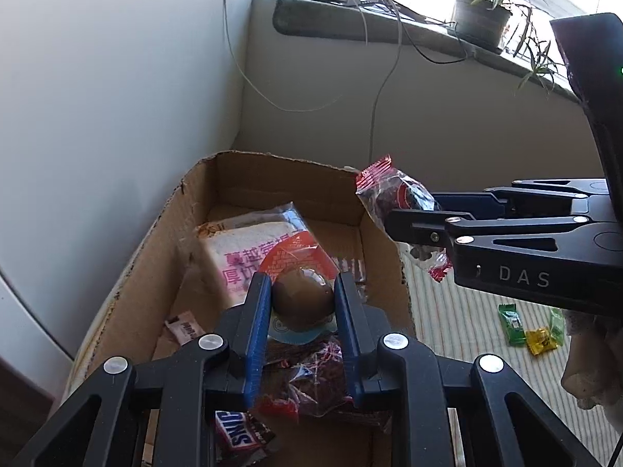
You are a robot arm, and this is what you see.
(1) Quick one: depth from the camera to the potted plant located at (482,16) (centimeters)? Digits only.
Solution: 53.3
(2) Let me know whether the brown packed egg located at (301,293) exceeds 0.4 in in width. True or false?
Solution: true
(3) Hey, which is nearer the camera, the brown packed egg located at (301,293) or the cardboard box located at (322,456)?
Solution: brown packed egg
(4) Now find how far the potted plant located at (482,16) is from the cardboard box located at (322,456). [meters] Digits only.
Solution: 0.782
